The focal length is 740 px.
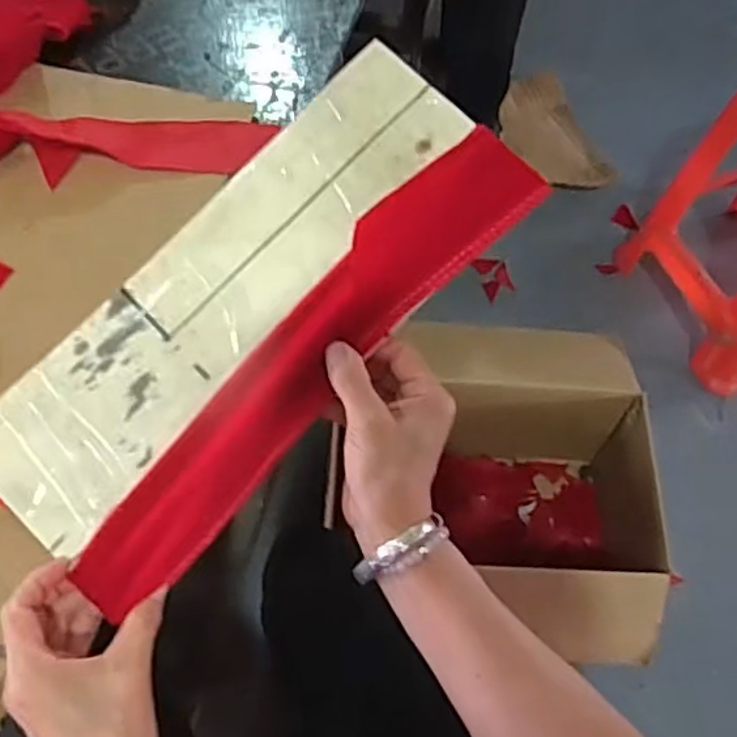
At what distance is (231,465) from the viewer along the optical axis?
433 millimetres

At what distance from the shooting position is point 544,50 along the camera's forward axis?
1944mm

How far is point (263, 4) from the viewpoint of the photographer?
2.747ft

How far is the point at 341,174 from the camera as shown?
473 mm

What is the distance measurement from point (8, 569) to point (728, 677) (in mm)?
1100

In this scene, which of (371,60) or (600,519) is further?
(600,519)

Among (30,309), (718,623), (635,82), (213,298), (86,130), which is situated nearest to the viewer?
(213,298)

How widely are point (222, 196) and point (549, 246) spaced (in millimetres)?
1154

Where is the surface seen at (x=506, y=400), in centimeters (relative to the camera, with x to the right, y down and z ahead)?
(24.3, 5.6, 130.7)

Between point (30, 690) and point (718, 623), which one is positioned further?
point (718, 623)

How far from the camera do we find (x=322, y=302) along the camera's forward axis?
446 millimetres

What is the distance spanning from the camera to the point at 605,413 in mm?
1238

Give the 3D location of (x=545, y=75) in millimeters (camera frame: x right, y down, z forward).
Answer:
(463, -768, 1942)

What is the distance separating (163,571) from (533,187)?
321 millimetres

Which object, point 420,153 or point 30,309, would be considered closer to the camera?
point 420,153

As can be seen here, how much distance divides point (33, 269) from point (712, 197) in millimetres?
1441

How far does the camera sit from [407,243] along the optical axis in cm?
44.9

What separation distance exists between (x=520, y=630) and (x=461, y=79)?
1242 millimetres

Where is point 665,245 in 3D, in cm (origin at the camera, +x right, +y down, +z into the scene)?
(56.9, -23.6, 142.0)

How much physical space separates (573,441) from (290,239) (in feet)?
3.038

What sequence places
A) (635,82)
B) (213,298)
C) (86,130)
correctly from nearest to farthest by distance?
(213,298) → (86,130) → (635,82)

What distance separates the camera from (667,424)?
1.333 m

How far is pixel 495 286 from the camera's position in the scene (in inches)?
59.14
